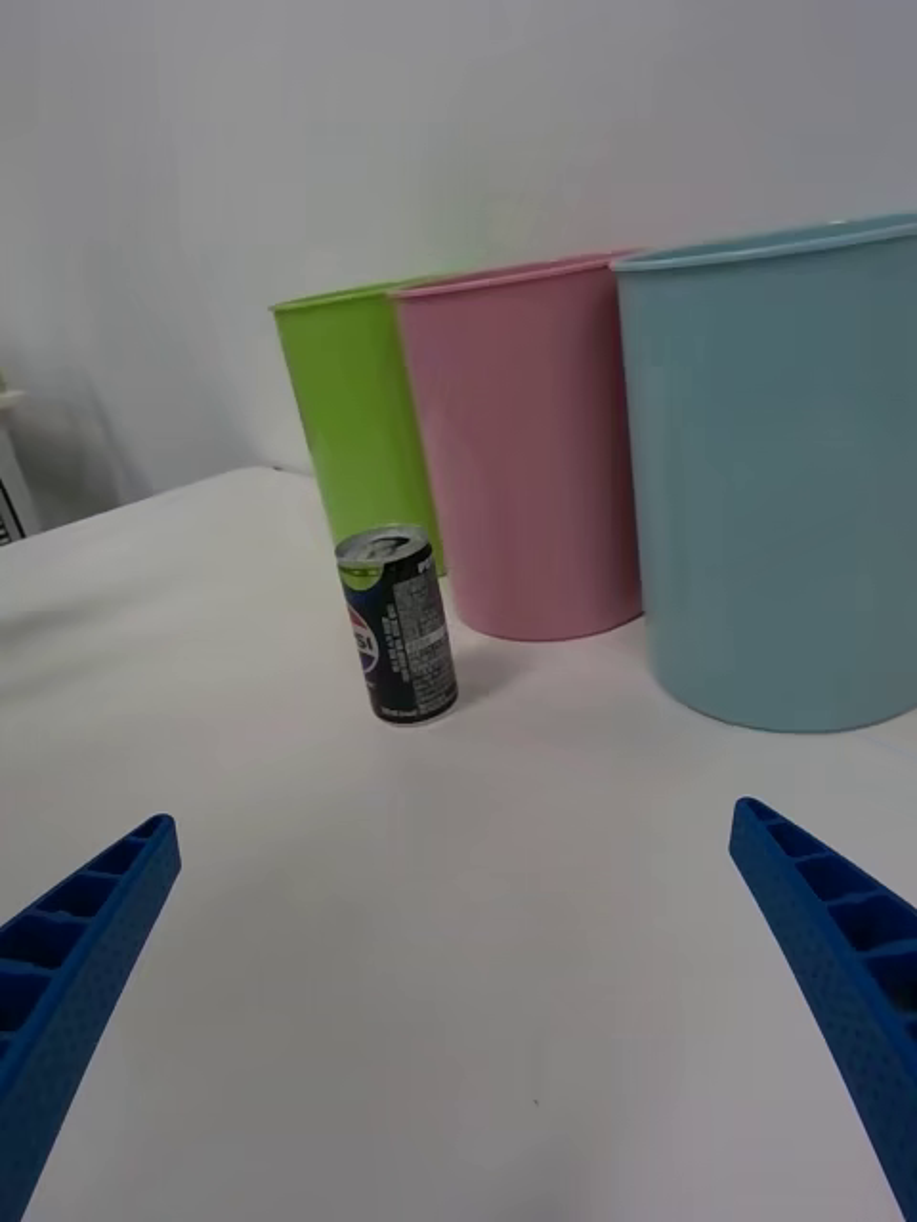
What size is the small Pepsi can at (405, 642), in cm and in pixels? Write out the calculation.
True span: about 11.0 cm
Opposite edges: (378, 529), (424, 720)
Span in pixels = sqrt((424 - 378)^2 + (720 - 529)^2) = 196 px
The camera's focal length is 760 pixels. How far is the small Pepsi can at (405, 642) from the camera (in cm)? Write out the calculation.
Depth = focal length * true span / span in pixels = 760 * 11.0 / 196 = 42.7 cm
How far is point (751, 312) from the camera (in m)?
0.29
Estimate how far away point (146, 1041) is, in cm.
27.2
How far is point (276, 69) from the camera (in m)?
0.69
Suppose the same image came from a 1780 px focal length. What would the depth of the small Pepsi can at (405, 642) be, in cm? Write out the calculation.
Depth = focal length * true span / span in pixels = 1780 * 11.0 / 196 = 99.9 cm
